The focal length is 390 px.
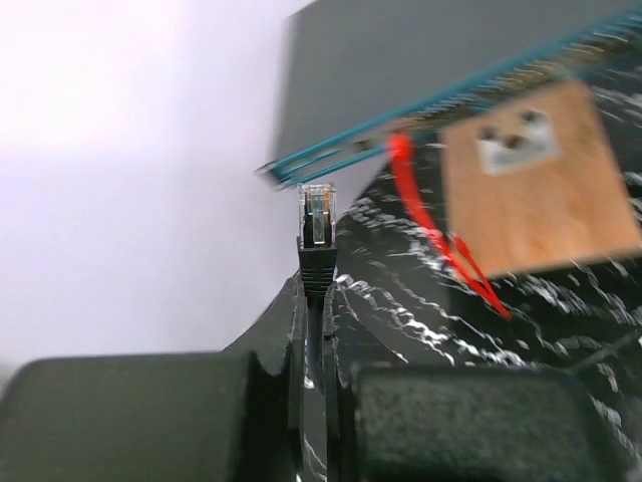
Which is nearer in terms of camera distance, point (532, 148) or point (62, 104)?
point (62, 104)

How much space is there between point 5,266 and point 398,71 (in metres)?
0.545

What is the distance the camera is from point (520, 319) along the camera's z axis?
496mm

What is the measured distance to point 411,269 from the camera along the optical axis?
629mm

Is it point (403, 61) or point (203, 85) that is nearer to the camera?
point (403, 61)

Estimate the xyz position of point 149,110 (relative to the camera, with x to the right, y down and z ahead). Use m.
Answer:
(-0.232, -0.180, 0.522)

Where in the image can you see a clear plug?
(317, 214)

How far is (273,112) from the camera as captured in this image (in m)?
0.617

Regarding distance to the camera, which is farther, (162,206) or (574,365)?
(162,206)

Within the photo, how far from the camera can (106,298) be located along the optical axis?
59.9 cm

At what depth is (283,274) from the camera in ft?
2.542

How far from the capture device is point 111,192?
1.770ft

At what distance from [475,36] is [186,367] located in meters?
0.388

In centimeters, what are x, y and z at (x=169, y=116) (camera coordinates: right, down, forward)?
(-21.2, -17.7, 53.8)

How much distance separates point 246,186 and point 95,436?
0.634 meters

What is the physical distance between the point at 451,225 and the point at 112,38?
0.526 meters

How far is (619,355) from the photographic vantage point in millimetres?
419

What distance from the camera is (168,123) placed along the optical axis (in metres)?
0.541
